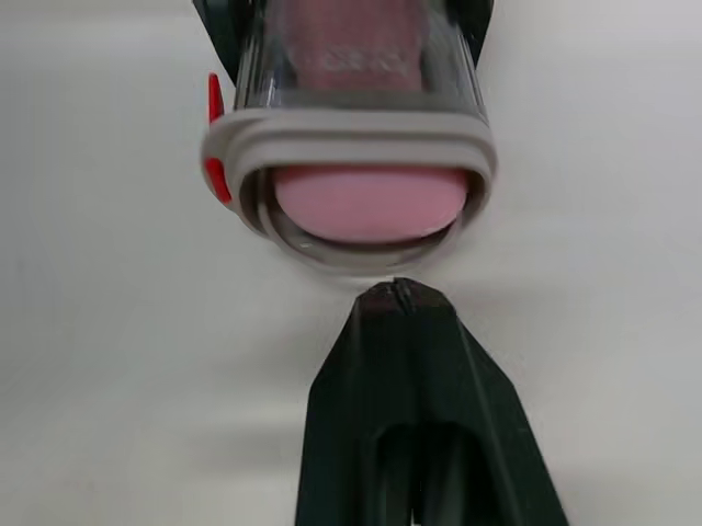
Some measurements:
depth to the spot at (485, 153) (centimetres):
11
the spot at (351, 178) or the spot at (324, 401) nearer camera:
spot at (324, 401)
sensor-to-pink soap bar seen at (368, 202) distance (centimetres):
9
